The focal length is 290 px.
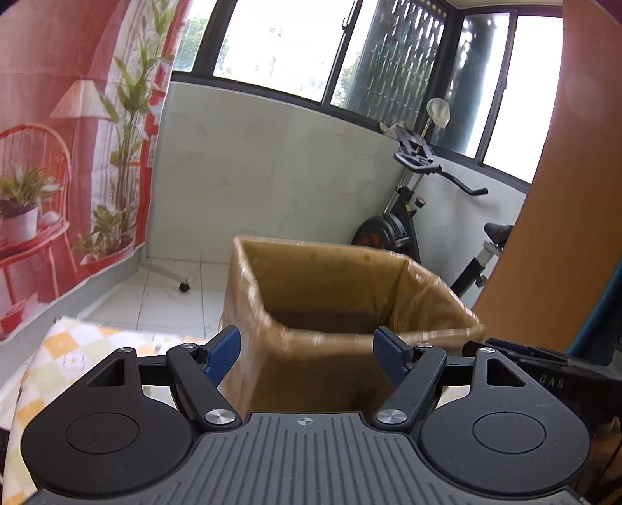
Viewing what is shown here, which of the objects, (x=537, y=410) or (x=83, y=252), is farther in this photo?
(x=83, y=252)

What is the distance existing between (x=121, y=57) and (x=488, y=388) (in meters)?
1.203

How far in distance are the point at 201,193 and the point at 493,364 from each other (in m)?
1.610

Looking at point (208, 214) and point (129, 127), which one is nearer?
point (129, 127)

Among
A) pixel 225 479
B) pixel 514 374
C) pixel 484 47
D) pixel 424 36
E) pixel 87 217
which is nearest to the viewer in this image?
pixel 225 479

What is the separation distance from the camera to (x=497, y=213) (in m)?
1.088

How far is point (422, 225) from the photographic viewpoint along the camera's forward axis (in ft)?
5.360

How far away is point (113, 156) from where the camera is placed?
2.651 feet

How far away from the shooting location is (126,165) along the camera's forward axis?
0.895m

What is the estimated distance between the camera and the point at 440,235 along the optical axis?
1489mm

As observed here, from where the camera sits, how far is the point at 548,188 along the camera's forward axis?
474mm

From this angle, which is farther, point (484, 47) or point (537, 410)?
point (484, 47)

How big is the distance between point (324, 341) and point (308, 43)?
6.021ft

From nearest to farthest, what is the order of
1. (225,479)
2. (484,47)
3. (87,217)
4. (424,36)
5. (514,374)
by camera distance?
(225,479)
(514,374)
(87,217)
(484,47)
(424,36)

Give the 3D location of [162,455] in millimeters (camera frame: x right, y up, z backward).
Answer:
(-29, -39, -43)

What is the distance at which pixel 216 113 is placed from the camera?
133.9cm

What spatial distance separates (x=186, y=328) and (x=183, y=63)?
4.736 feet

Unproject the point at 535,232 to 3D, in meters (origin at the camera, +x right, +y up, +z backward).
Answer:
(0.517, 0.064, -0.511)

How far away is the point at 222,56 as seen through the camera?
4.374 ft

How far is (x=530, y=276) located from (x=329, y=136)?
4.460 ft

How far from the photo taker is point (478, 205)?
1211 mm

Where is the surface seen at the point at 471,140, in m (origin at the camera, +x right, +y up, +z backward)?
(0.954, 0.702, -1.406)

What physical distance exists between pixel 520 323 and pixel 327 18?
1.894 m
